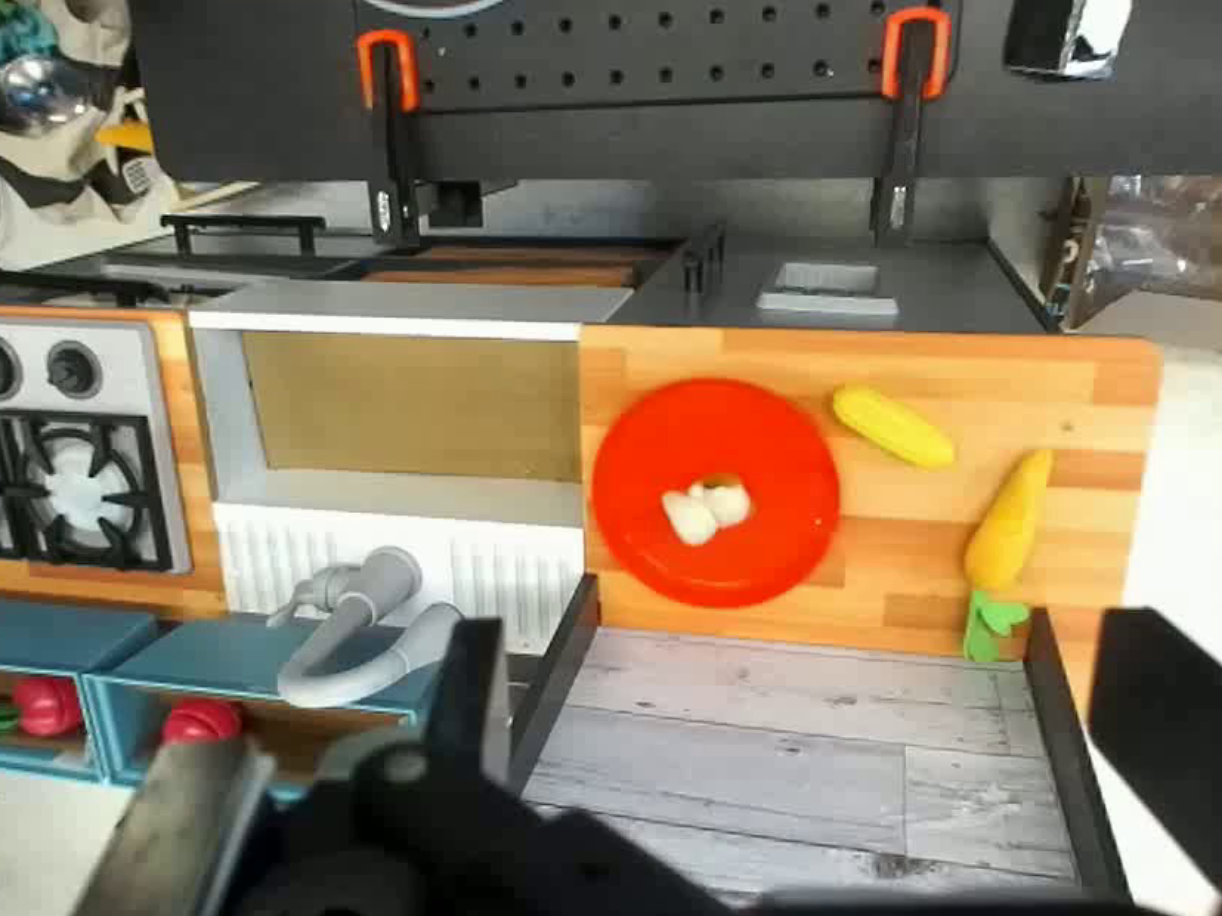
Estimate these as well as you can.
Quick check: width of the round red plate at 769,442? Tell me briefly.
Something like 0.182 m.
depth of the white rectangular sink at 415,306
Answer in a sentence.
The depth is 0.867 m.
